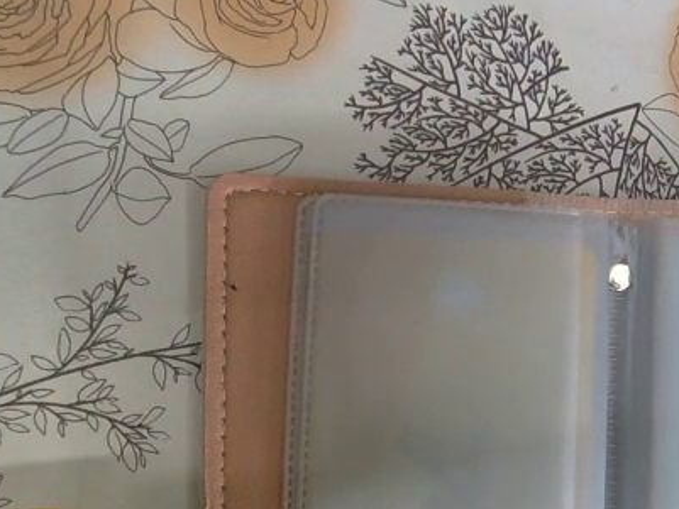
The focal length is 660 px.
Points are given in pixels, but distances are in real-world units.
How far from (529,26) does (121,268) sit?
0.091 meters

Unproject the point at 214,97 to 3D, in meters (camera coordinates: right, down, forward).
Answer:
(-0.022, -0.028, 0.122)

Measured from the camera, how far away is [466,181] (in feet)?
0.422

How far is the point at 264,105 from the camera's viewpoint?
12.3 cm

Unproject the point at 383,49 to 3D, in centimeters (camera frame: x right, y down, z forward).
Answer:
(0.9, -3.9, 12.7)

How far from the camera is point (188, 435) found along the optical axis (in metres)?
0.117

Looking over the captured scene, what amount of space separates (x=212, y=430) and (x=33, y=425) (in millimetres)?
30

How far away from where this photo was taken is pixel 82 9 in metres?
0.119

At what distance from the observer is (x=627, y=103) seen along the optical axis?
13.5 cm

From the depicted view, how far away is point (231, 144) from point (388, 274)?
37 mm

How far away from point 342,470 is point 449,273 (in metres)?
0.040

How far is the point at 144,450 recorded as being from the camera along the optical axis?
0.380 feet

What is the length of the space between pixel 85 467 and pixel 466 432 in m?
0.067

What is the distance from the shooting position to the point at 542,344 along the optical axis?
4.75 inches

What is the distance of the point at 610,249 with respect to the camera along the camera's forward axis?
0.127m

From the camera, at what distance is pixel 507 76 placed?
0.431ft

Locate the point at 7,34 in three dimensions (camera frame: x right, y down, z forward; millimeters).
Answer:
(-55, -37, 117)
